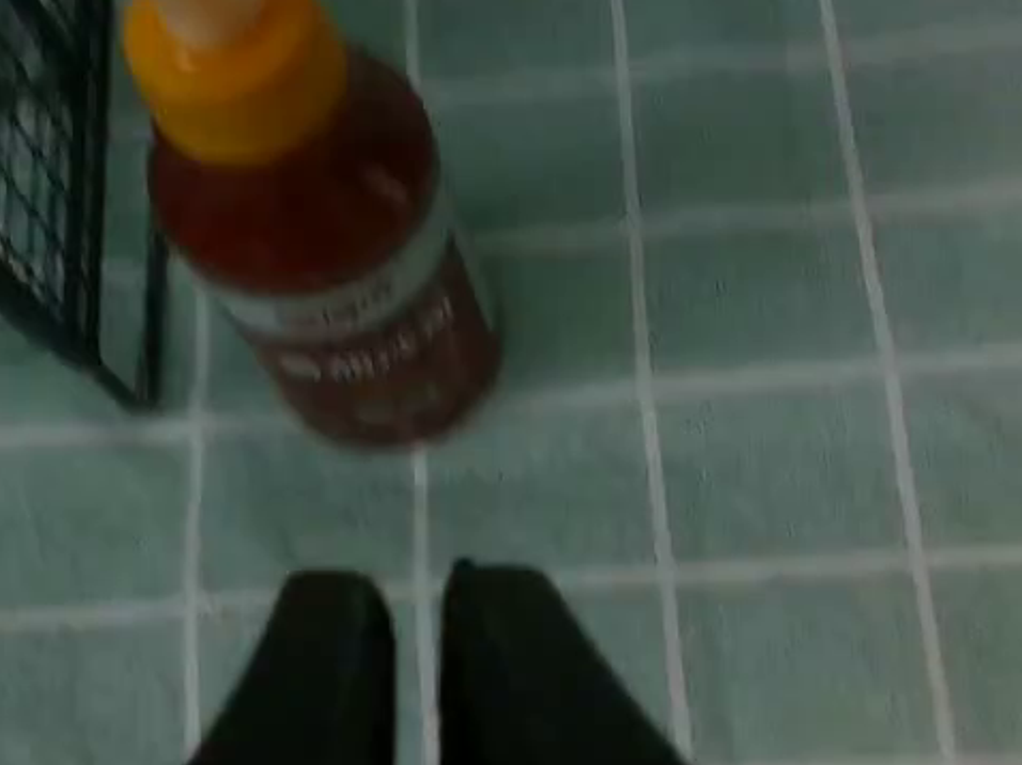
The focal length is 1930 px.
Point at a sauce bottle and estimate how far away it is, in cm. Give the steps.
Pixel: (298, 191)
Edges: (177, 251), (409, 83)
Span in the image = sqrt((409 - 177)^2 + (251 - 83)^2) = 286 px
Actual span ≈ 4.9 cm
Distance = focal length * actual span / span in the image = 1930 * 4.9 / 286 = 33.1 cm
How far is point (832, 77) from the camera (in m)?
0.430
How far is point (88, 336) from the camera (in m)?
0.410
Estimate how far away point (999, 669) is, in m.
0.365
